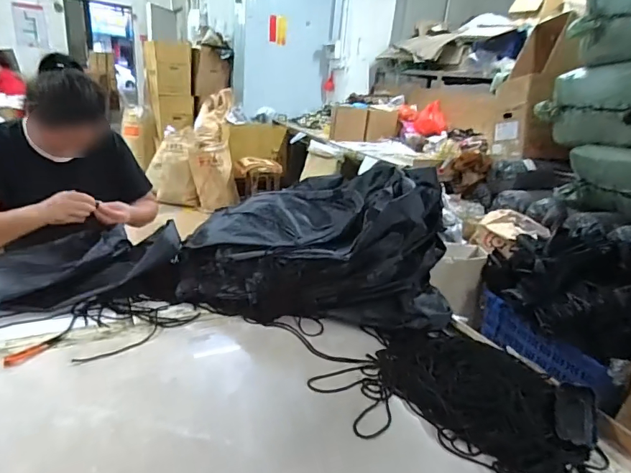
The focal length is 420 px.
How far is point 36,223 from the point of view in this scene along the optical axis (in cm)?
101.7

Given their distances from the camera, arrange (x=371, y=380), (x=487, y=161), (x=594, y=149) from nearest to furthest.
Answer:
(x=371, y=380) < (x=594, y=149) < (x=487, y=161)

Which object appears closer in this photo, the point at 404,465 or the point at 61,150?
the point at 404,465

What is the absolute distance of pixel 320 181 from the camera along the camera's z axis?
1.17m

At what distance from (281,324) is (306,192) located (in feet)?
1.27

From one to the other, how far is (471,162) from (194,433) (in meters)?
2.12

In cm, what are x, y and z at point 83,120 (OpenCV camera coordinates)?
(-56.8, -28.4, 104.9)

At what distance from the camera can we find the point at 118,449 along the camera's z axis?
0.55 metres

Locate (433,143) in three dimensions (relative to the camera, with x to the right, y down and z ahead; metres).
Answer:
(0.777, -0.611, 2.797)

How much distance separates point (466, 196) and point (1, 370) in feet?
7.17

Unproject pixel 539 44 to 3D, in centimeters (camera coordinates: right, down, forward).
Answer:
(119.2, -102.3, 227.6)

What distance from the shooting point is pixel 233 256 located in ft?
3.00

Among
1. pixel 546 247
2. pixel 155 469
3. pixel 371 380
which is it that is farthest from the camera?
pixel 546 247

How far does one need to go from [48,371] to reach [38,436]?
142 mm

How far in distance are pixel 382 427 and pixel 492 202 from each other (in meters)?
1.89

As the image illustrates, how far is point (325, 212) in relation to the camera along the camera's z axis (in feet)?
3.53

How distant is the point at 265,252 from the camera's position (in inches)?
34.58

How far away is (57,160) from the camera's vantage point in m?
1.12

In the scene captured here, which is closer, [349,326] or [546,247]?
[349,326]

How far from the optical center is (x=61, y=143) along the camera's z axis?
110.0 cm

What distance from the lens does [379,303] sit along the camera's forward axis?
2.810 ft

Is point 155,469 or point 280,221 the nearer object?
point 155,469

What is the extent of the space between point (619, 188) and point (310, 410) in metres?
1.85
